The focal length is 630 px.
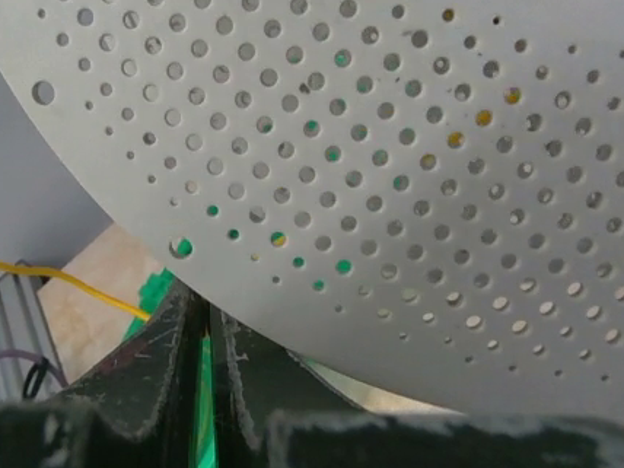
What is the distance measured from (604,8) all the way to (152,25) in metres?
0.061

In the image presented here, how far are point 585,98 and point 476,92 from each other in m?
0.015

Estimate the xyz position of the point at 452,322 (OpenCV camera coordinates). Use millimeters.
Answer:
(21, 14, 102)

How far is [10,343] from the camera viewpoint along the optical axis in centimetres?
64.7

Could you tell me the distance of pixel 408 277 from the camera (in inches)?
3.91

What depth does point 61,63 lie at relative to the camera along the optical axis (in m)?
0.087

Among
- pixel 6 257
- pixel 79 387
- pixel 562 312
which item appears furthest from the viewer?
pixel 6 257

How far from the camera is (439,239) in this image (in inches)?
3.83

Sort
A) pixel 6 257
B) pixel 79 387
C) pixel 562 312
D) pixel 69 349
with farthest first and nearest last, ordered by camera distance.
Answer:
pixel 6 257 > pixel 69 349 > pixel 562 312 > pixel 79 387

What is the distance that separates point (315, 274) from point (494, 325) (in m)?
0.029

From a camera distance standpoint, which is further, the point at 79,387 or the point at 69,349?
the point at 69,349

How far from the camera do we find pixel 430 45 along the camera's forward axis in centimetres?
8.7

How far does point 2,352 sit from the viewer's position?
2.092ft

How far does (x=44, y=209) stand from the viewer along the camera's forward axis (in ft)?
2.267

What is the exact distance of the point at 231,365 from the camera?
0.091m

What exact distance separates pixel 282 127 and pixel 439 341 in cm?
4.2

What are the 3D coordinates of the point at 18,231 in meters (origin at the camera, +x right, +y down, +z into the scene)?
(-0.337, -0.002, 0.688)

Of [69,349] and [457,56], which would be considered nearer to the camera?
[457,56]

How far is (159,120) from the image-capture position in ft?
0.294

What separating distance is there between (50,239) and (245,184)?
0.694 meters

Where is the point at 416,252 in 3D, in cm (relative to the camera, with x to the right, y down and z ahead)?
(1.5, 0.3, 9.8)

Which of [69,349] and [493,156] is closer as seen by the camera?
[493,156]

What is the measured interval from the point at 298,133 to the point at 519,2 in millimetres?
34
